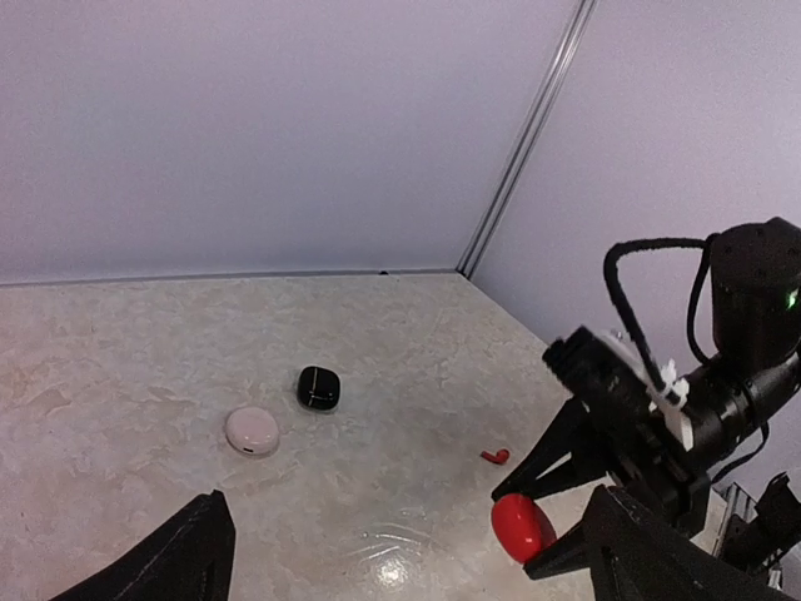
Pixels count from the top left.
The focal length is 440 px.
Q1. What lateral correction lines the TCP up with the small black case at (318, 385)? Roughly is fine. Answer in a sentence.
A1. The horizontal offset in the image from the tool tip to the small black case at (318, 385) is 9 centimetres left.

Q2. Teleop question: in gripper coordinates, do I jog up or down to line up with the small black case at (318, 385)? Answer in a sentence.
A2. To aim directly at the small black case at (318, 385), the end effector must shift, in its own frame, down.

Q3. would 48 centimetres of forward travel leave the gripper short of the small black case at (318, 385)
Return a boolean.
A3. False

